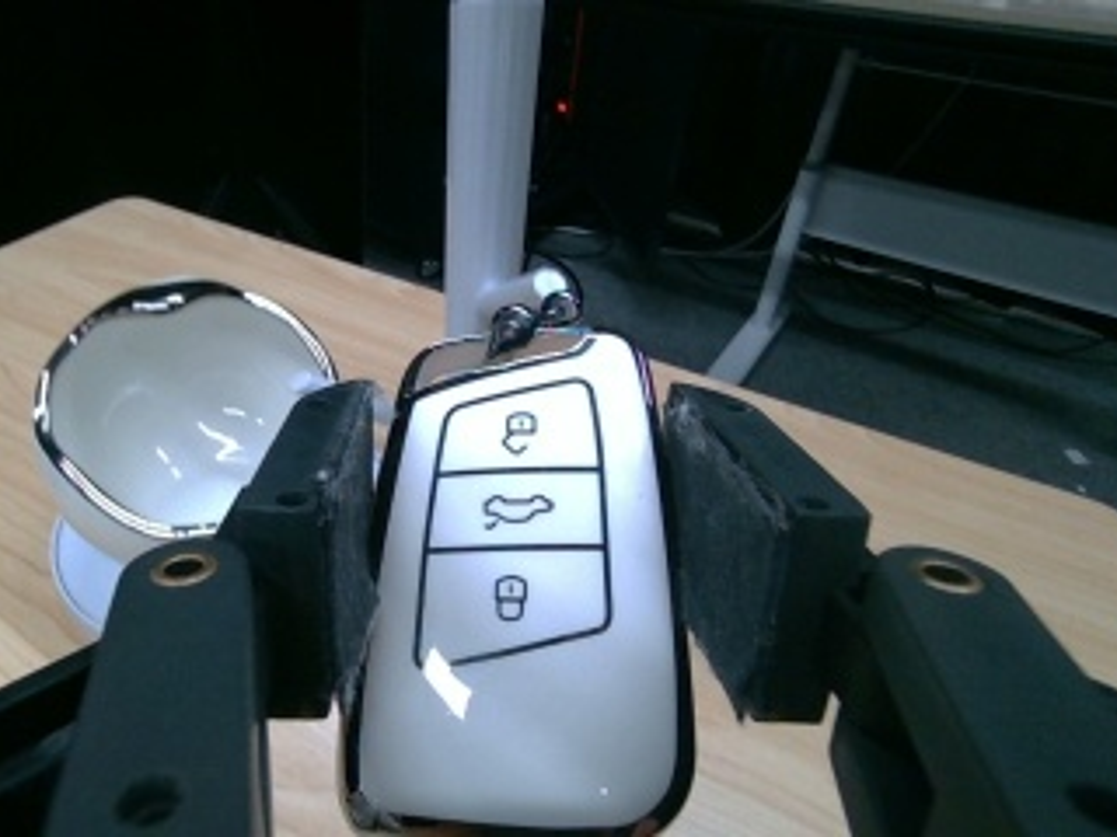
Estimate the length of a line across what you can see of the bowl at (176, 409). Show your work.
True size ≈ 16.0 cm
Edge pixels: (49, 548), (251, 294)
Size in the image = √((251 - 49)² + (548 - 294)²) = 325 px
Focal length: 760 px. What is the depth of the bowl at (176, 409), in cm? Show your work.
Distance = focal length × true size / size in the image = 760 × 16.0 / 325 = 37.4 cm
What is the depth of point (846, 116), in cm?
139.6
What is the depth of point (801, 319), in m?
1.736
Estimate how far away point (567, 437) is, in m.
0.100
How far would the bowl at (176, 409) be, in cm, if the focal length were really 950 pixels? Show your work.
Distance = focal length × true size / size in the image = 950 × 16.0 / 325 = 46.8 cm
